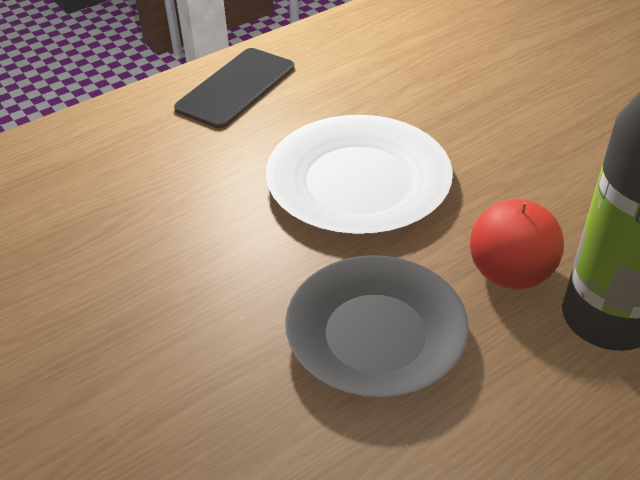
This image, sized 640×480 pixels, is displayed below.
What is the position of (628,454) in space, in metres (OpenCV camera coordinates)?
(0.219, 0.153, 0.561)

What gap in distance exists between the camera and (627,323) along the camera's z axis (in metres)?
0.604

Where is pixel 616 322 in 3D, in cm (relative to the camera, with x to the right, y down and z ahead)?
(22.7, 6.3, 60.5)

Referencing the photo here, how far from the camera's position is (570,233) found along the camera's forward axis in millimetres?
724

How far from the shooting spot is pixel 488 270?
64.9 centimetres

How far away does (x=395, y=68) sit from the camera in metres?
0.930

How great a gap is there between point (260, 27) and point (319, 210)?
1.988 m

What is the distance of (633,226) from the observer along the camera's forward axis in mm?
542

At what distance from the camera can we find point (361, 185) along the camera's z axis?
77.3 cm

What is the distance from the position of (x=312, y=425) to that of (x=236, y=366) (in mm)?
82

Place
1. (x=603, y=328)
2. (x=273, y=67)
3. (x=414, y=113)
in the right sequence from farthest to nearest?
1. (x=273, y=67)
2. (x=414, y=113)
3. (x=603, y=328)

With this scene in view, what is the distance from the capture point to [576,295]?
24.52 inches

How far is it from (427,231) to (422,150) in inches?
4.18

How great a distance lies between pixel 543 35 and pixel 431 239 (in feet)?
1.304

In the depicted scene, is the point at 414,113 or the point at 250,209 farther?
the point at 414,113

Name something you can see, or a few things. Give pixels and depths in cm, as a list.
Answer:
- phone (234, 87): 89.4 cm

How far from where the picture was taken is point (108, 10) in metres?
2.707
